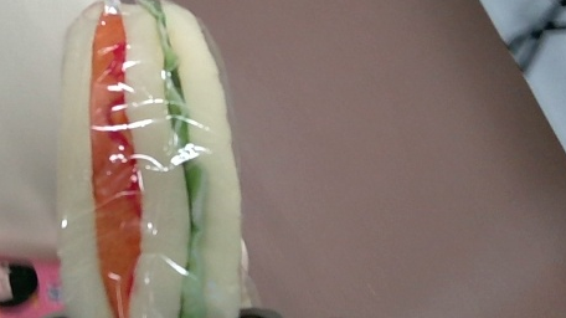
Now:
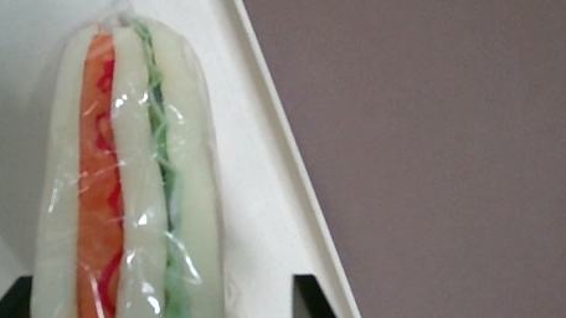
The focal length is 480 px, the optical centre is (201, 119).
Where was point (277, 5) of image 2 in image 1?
out of view
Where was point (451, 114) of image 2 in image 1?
[266, 41]
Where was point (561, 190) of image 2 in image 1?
[358, 90]
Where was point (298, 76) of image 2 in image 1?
hidden
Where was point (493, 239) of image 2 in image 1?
[308, 124]
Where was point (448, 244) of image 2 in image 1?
[274, 128]
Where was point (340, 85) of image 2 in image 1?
hidden
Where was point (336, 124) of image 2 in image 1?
hidden
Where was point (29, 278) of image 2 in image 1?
on the gripper
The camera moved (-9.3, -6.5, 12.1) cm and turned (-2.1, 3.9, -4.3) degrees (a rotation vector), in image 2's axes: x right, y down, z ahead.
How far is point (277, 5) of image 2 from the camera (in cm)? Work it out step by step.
Same point in image 1: out of view, so can't triangulate
Depth ≈ 21.0 cm
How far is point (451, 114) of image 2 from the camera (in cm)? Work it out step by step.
Same point in image 1: (266, 41)
Lens distortion: small
With the camera's turn undone = (266, 41) rotated by (2.1, -3.9, 4.3) degrees = (240, 27)
Shift in x = 240 - 451 = -211 px
Pixels from centre = 240 - 201 = 39 px
Depth = (focal length · move right - pixels from centre · move ahead) / shift = (480 · (-9.3) - 39 · 12.1) / (-211) = (-4464 - 471.9) / (-211) = -4935.9 / (-211) = 23.4 cm
